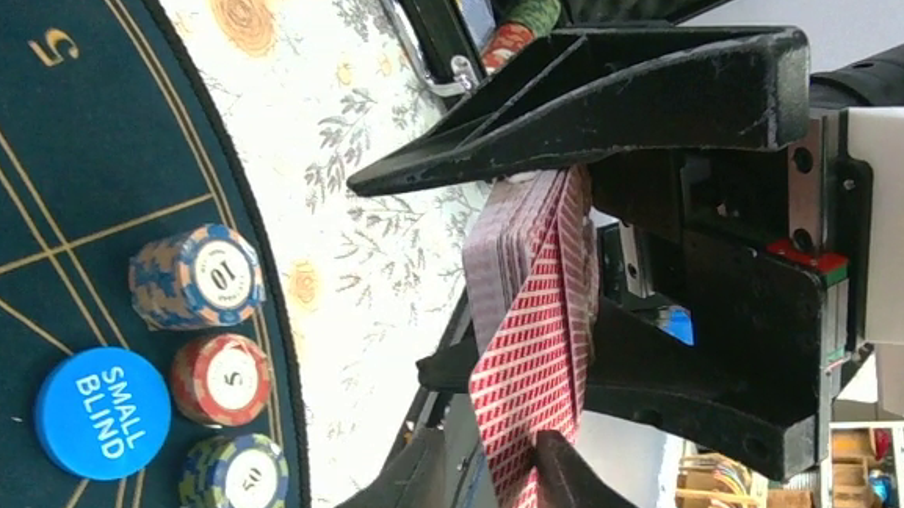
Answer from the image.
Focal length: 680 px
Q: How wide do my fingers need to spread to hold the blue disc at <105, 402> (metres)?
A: 0.049
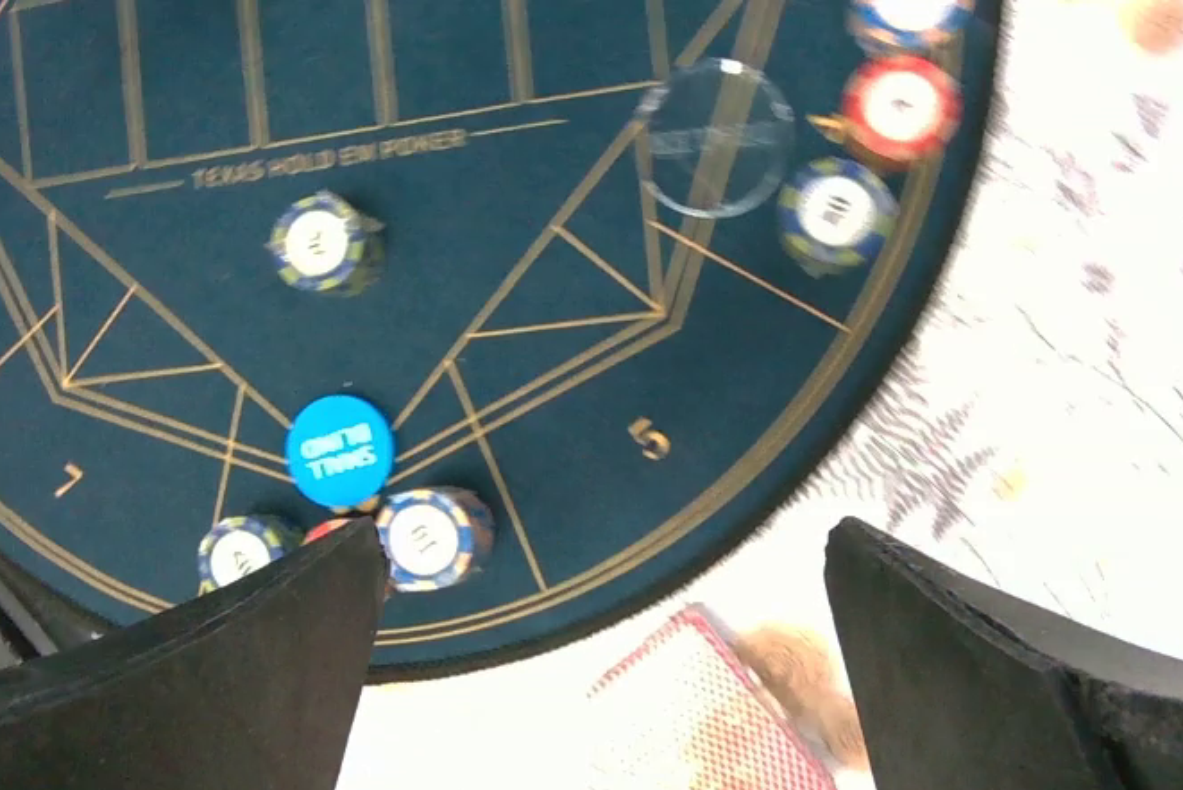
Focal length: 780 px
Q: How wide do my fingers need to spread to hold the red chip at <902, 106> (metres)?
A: 0.044
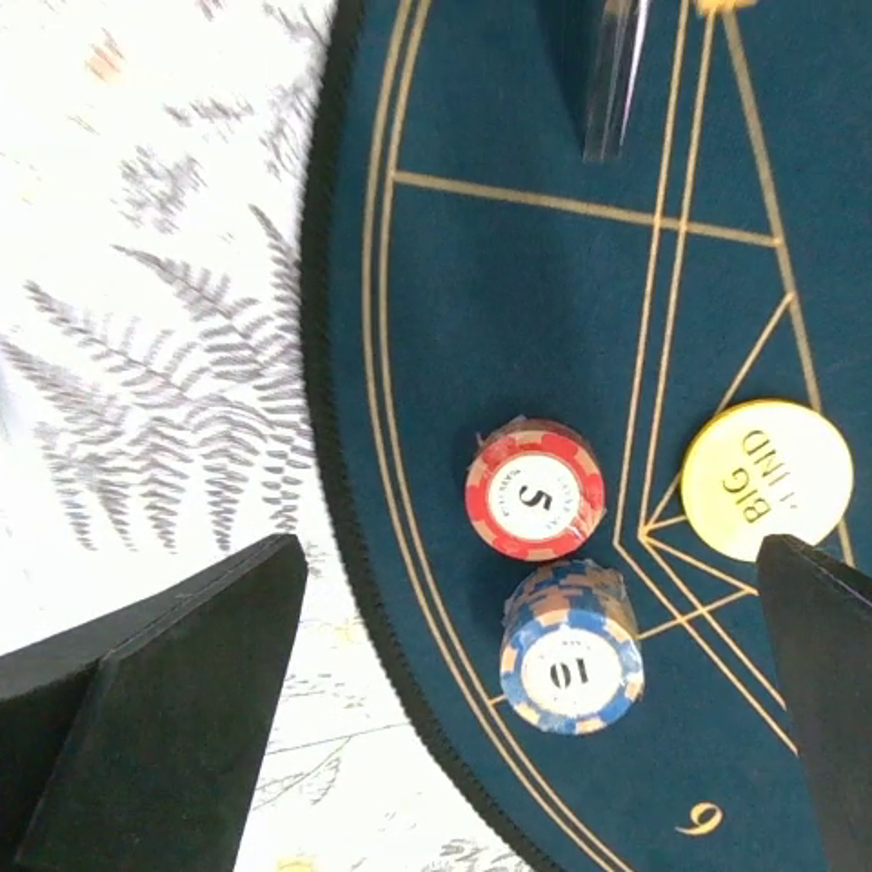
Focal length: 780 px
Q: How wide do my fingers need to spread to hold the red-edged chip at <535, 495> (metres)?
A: 0.040
